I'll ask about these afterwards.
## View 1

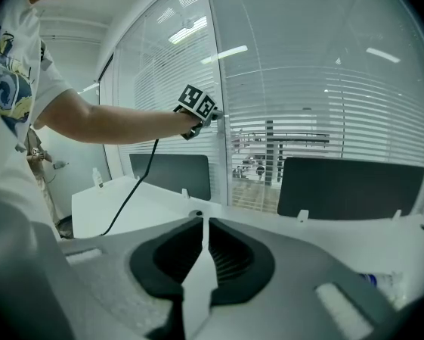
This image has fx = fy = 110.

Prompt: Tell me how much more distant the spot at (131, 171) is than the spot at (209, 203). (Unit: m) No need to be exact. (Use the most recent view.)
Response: Roughly 0.39 m.

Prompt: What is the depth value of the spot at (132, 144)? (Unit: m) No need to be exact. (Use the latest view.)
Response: Roughly 0.85 m.

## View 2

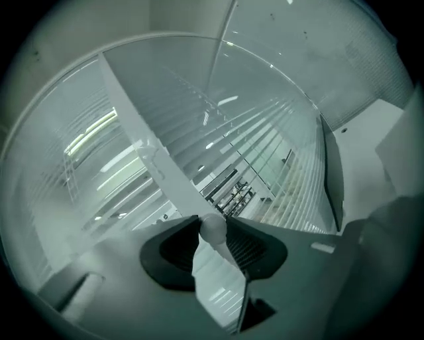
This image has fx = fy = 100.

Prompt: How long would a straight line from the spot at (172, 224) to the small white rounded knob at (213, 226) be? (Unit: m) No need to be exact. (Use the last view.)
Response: Roughly 0.04 m.

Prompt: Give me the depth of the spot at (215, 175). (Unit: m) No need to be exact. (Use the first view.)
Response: Roughly 0.55 m.

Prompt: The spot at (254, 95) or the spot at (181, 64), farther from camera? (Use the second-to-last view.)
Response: The spot at (181, 64).

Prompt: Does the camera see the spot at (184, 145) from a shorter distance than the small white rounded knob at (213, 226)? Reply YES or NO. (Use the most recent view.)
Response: NO.

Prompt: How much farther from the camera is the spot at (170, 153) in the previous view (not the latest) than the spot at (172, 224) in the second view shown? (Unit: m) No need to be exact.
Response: 0.57 m.

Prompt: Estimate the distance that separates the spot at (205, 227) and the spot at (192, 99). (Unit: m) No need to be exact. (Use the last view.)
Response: Roughly 0.28 m.

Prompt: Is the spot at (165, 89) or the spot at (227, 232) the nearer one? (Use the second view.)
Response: The spot at (227, 232).

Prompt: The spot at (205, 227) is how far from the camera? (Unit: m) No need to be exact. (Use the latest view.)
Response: Roughly 0.10 m.

